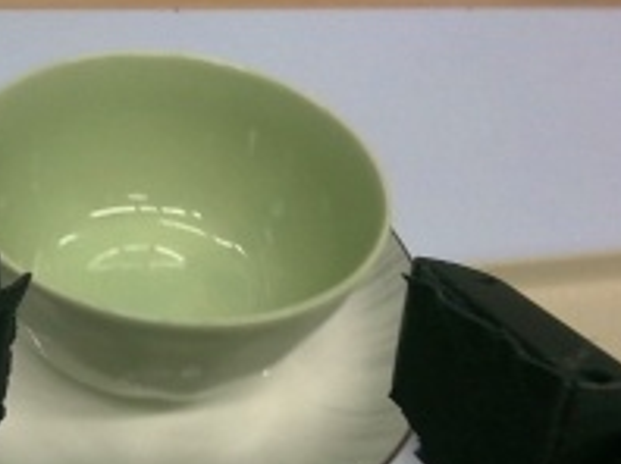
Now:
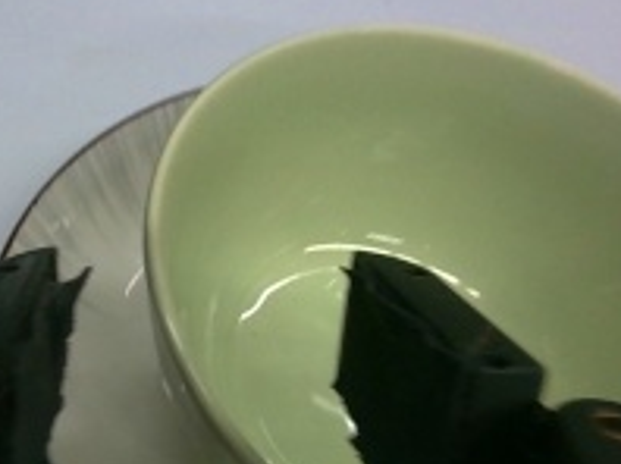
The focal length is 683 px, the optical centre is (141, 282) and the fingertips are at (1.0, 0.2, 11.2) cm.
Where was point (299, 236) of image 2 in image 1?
[78, 202]
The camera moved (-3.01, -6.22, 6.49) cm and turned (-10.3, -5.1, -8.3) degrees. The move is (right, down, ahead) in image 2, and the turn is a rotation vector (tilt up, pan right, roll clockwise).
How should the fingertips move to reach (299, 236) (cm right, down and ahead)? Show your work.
In image 1: (78, 202)
Lens distortion: small
Corrected for the turn = (78, 202) rotated by (10.3, 5.1, 8.3) degrees = (159, 70)
Parallax in y = 70 - 236 = -166 px
Pixels from centre = 70 - 282 = -212 px
Depth = (focal length * move down - pixels from centre * move ahead) / parallax = (683 * (-6.22) - (-212) * 6.49) / (-166) = (-4248.26 - (-1375.88)) / (-166) = -2872.38 / (-166) = 17.3 cm
Right of the camera = (x - centre x) * depth / focal length = (299 - 141) * 17.3 / 683 = 4.0 cm
Down from the camera = (y - centre y) * depth / focal length = (236 - 282) * 17.3 / 683 = -1.2 cm
From the fingertips = (right, down, depth) - fingertips = (4.0, -1.2, 17.3) - (1.0, 0.2, 11.2) = (3.0, -1.4, 6.1) cm
Is that point where the fingertips would close? no
